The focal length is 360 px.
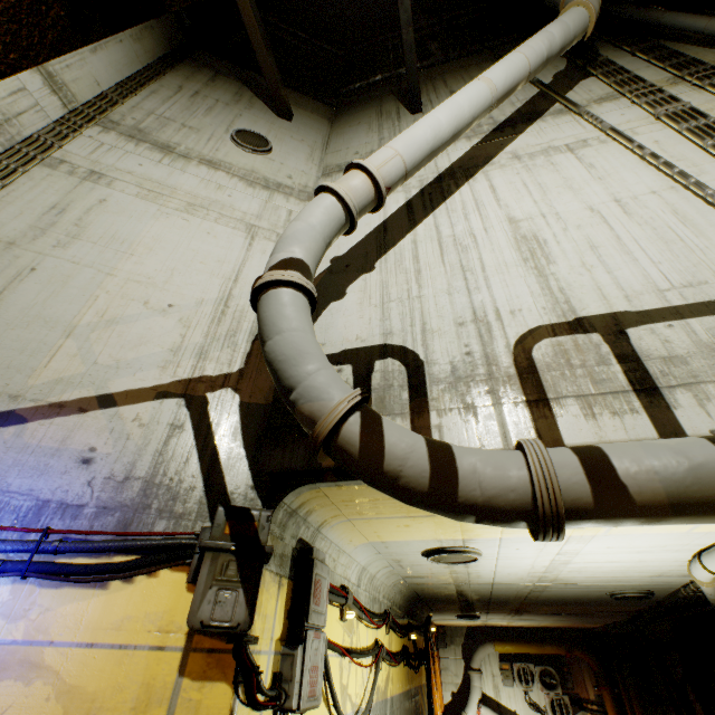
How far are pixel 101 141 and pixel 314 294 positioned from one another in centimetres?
506

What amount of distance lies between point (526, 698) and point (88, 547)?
761 inches

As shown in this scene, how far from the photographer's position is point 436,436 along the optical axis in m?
3.21

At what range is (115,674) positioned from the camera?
2.35 metres

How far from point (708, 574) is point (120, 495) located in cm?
698

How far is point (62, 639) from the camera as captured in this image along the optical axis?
2357 mm

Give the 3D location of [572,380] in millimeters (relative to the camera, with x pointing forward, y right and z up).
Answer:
(3211, 1932, -206)

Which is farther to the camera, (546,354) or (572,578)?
(572,578)

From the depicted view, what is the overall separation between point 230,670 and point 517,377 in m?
3.28

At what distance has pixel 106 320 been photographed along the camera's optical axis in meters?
3.84

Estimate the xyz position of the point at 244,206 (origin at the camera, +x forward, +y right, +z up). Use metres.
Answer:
(5.95, -1.89, 2.52)

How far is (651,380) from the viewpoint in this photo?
119 inches

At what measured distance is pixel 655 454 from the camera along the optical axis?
2.16 metres

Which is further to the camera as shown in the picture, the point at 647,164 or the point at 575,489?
the point at 647,164

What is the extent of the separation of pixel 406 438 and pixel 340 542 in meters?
2.81

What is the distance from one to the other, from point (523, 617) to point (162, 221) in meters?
15.9

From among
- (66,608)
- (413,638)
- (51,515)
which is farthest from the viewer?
(413,638)

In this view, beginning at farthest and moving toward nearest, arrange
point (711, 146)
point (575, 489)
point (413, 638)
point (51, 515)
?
1. point (413, 638)
2. point (711, 146)
3. point (51, 515)
4. point (575, 489)

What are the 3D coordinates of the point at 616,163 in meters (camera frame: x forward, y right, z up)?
(5.14, 3.72, 2.79)

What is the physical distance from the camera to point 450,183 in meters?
5.97

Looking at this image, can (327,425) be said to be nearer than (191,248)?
Yes

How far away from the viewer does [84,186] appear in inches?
194

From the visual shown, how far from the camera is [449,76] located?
9.57m
